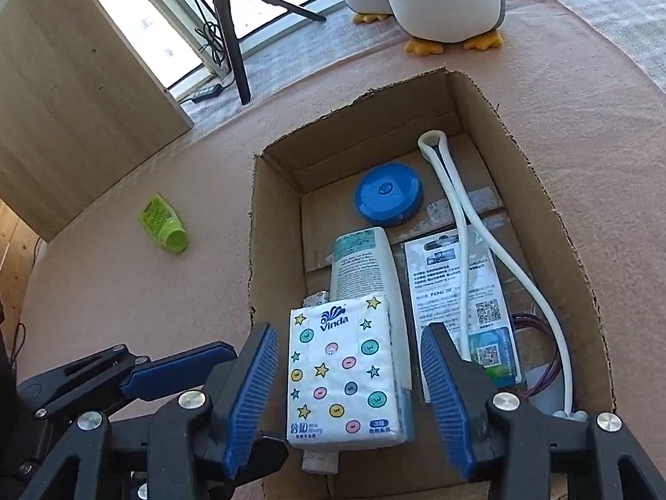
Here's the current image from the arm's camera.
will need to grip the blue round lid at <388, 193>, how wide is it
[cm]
approx. 4.9cm
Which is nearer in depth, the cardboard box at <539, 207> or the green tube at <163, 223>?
the cardboard box
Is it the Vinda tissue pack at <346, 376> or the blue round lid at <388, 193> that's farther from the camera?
the blue round lid
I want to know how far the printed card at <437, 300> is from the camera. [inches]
approx. 8.1in
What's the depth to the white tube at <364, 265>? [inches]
approx. 8.8in
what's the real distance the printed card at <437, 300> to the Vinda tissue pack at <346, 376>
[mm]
approx. 79mm
